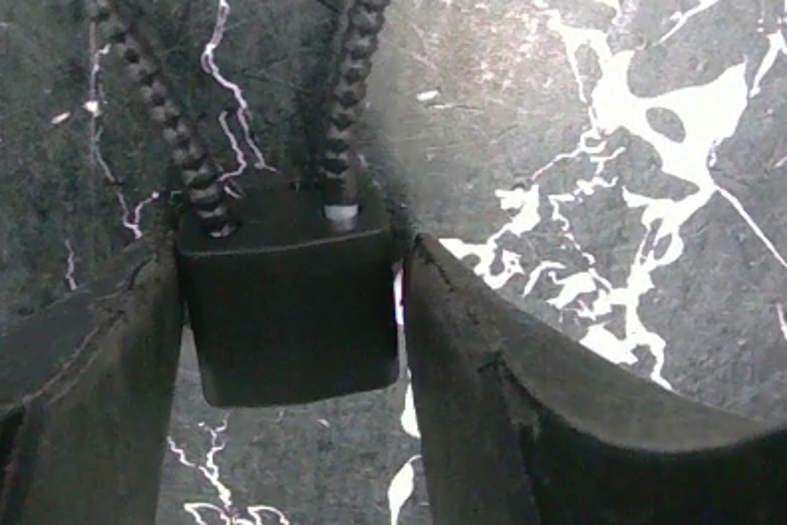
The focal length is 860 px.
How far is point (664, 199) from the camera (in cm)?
15.5
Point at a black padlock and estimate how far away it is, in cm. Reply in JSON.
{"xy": [285, 283], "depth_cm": 13.7}
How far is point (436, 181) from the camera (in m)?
0.149
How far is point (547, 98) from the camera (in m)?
0.144
